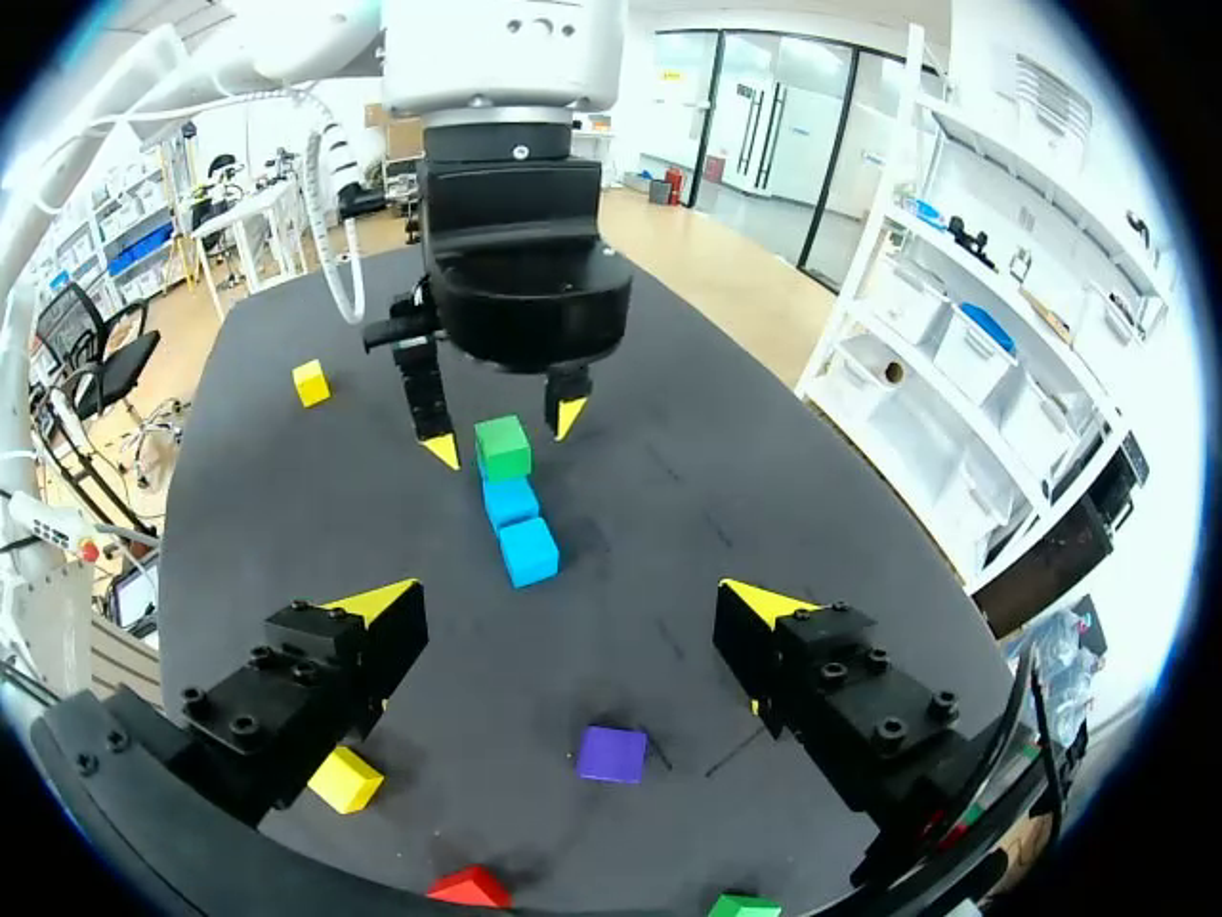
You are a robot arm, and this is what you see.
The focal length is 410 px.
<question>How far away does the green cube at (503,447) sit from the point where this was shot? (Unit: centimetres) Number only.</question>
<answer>25.3</answer>
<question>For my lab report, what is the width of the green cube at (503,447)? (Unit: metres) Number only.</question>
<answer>0.032</answer>
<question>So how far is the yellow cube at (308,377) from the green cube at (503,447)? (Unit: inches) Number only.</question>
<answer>9.3</answer>
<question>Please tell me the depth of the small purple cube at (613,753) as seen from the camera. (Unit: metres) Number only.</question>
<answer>0.159</answer>
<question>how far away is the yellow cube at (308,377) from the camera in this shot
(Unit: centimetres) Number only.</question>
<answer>32.2</answer>
